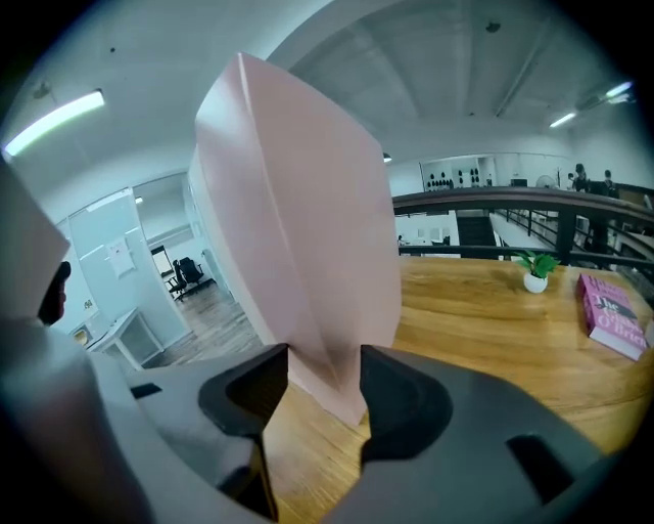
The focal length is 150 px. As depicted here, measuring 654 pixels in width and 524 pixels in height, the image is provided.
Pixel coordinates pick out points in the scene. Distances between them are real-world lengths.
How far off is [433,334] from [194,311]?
375.4 centimetres

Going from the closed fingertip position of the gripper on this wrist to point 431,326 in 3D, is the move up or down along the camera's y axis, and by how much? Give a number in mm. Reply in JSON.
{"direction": "down", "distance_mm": 56}

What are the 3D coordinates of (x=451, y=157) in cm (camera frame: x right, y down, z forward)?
(415.8, -372.7, 364.4)

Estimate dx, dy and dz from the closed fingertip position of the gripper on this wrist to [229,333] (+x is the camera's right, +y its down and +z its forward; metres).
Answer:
(-1.219, 0.758, 1.584)

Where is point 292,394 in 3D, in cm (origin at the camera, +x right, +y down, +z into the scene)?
(-5.2, 19.6, 20.0)

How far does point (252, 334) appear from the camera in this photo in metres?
1.60

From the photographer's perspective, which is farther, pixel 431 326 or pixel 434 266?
pixel 434 266

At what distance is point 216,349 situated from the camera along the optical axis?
4.679 ft

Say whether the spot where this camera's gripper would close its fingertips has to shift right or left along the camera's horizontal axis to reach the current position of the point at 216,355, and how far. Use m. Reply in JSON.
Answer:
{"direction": "left", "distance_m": 1.186}

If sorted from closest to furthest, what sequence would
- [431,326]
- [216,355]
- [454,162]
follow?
[431,326] < [216,355] < [454,162]

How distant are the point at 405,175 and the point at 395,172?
38.8cm

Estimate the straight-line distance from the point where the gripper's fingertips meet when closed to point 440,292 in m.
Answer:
0.36

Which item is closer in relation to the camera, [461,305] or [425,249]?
[461,305]

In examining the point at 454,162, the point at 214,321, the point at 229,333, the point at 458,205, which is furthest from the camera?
the point at 454,162

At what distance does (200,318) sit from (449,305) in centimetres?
322.7

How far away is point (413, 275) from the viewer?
1.400ft

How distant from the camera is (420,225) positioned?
5323 mm

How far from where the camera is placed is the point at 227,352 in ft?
4.47

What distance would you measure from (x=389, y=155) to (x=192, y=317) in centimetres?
729.2

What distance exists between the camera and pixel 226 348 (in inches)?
56.36

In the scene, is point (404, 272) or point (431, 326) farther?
point (404, 272)

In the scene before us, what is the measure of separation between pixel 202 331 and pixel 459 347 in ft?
8.92

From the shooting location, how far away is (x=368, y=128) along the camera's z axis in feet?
12.44

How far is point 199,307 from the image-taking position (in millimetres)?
2656

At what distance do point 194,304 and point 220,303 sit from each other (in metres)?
1.03

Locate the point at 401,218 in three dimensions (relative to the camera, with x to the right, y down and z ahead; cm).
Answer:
(303.1, -204.4, 575.7)

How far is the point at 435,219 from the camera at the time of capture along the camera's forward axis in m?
4.88
